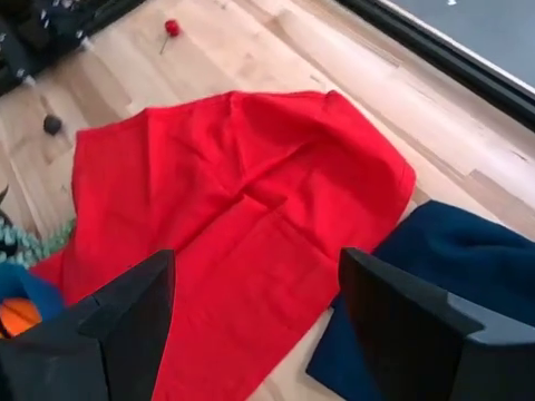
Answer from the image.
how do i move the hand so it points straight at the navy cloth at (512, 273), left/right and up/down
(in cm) right by 22.1 and down by 10.3
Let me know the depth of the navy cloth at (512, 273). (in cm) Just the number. 29.3
